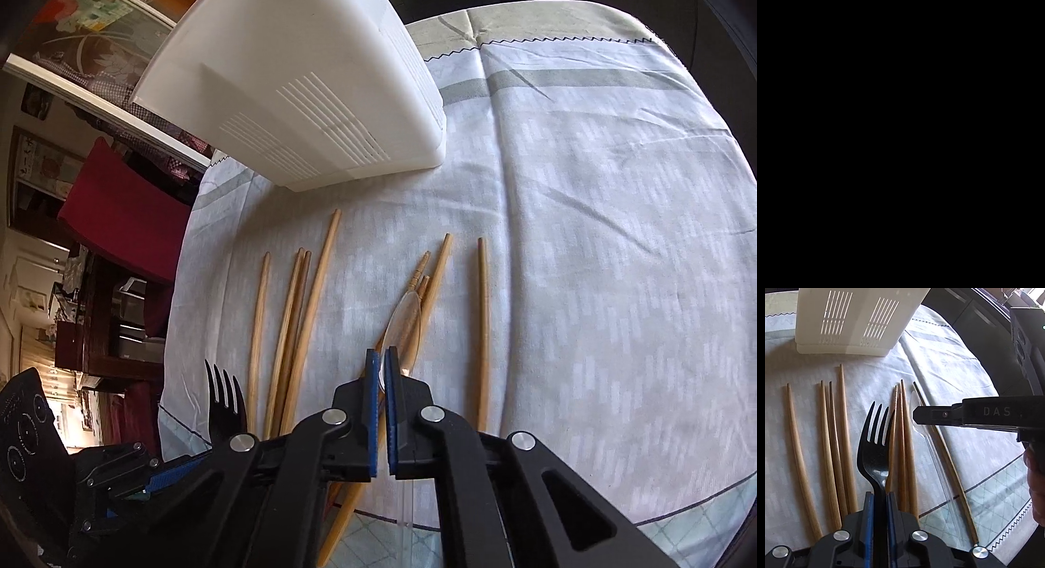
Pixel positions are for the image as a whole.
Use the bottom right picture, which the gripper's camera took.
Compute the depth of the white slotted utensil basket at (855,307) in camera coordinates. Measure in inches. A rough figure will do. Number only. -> 7
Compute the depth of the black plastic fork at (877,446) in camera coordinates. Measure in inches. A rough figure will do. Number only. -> 5
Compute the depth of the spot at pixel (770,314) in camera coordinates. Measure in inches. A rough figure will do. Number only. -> 9
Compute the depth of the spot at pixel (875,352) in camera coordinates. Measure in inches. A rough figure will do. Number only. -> 10
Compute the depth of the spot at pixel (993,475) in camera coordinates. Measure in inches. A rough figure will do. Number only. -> 11
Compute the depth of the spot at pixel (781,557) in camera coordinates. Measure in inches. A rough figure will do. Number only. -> 2
